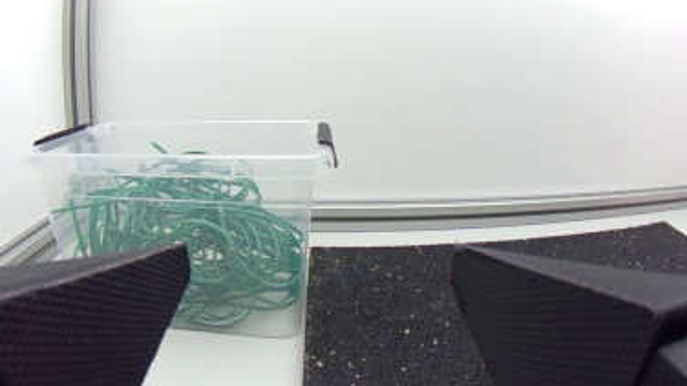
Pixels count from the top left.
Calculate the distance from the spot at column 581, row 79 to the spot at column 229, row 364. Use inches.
The distance is about 26.6 in.

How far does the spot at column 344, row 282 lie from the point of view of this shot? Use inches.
Looks like 17.4 in.

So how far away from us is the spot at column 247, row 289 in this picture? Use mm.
Estimated at 344 mm.

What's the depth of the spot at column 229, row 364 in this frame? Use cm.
The camera is 32.3 cm from the spot at column 229, row 364.

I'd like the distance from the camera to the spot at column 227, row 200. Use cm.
I'd say 30.7 cm.

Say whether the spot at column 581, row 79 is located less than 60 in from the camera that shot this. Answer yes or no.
Yes

